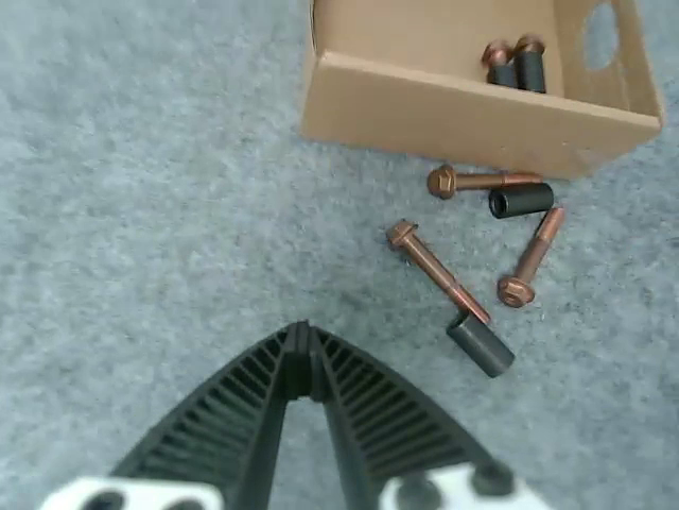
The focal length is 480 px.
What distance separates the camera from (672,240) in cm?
32.1

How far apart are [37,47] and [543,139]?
292 millimetres

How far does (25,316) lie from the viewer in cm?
22.5

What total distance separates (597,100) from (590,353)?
16.0 centimetres

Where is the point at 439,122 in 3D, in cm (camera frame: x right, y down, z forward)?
(5.6, -7.3, 26.3)

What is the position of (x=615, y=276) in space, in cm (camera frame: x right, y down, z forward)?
(17.5, 1.3, 30.2)

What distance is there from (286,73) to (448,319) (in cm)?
17.9

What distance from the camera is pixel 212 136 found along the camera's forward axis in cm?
27.5

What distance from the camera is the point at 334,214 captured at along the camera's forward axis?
0.903ft

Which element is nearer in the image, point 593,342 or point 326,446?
point 326,446

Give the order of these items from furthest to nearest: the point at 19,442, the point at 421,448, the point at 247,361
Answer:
the point at 19,442 > the point at 247,361 > the point at 421,448

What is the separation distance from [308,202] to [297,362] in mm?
170

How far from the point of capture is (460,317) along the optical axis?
0.878 ft

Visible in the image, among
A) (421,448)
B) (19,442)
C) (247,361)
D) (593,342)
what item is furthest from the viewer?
(593,342)

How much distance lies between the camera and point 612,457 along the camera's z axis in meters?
0.266

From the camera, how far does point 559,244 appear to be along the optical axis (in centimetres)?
30.1

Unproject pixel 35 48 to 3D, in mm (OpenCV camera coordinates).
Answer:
(-172, -117, 271)

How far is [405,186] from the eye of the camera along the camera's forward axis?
29.1 centimetres

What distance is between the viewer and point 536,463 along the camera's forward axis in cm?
25.6

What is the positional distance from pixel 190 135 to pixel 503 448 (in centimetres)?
24.2

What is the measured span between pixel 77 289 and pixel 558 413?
0.261 metres

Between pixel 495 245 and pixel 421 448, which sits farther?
pixel 495 245

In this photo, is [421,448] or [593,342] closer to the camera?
[421,448]
